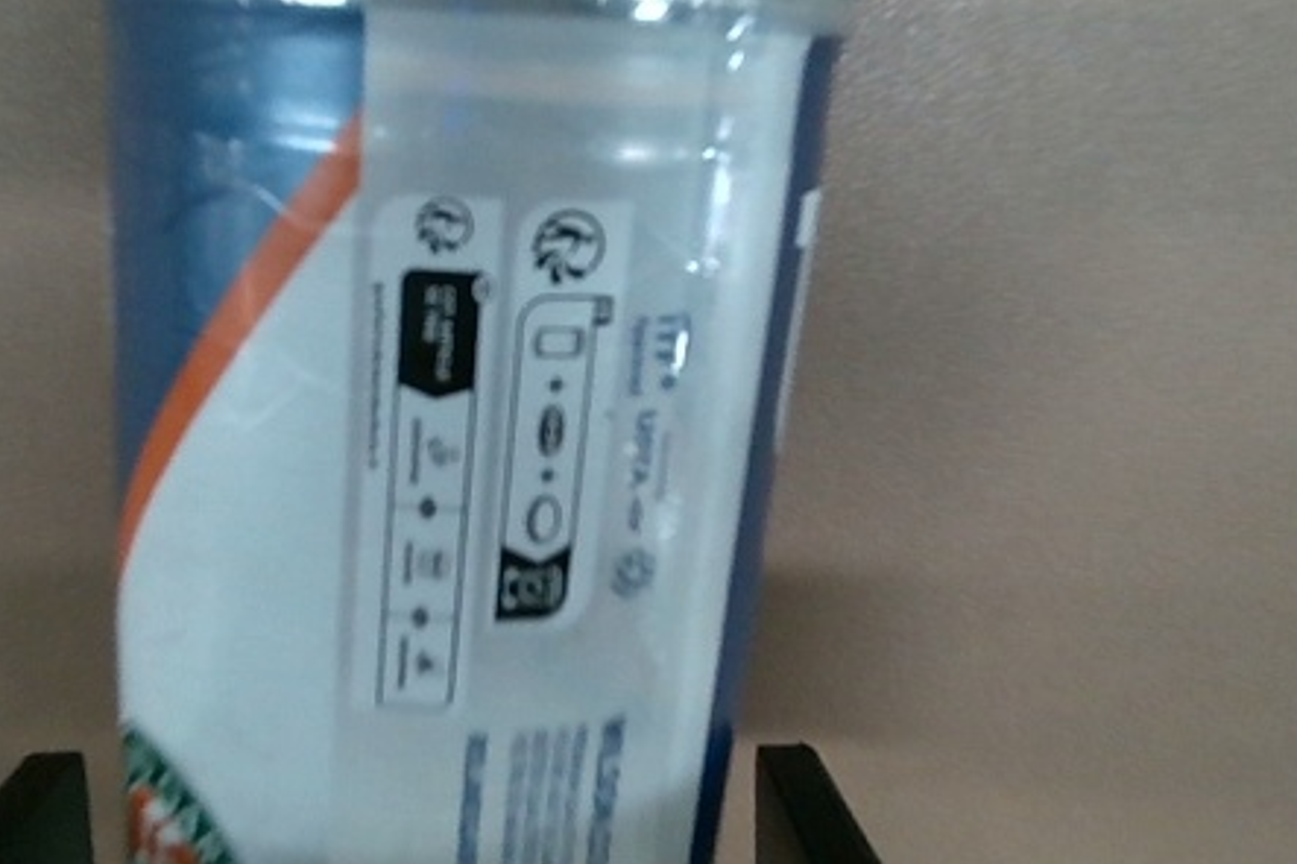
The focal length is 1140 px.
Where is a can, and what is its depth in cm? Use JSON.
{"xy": [469, 177], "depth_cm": 9.1}
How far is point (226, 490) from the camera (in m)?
0.099
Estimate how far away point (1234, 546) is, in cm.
16.2
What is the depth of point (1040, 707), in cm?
17.1
